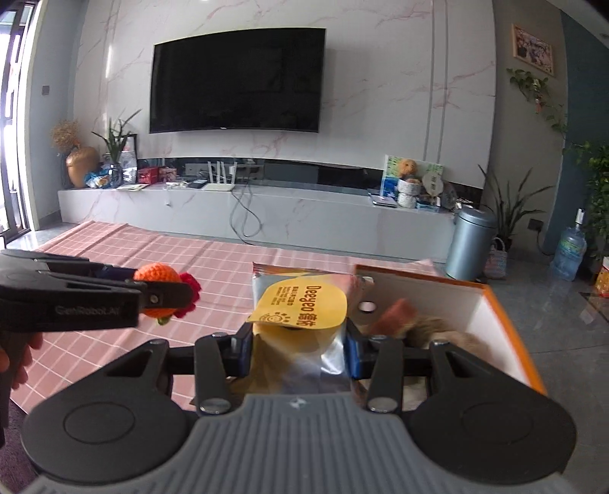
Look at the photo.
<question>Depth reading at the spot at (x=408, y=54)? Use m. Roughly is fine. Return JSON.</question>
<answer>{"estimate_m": 1.4}</answer>
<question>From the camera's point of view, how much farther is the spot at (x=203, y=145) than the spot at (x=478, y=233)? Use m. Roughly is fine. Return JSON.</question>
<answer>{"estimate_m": 0.5}</answer>
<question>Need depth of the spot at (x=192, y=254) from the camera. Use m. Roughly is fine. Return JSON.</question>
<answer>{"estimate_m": 0.6}</answer>
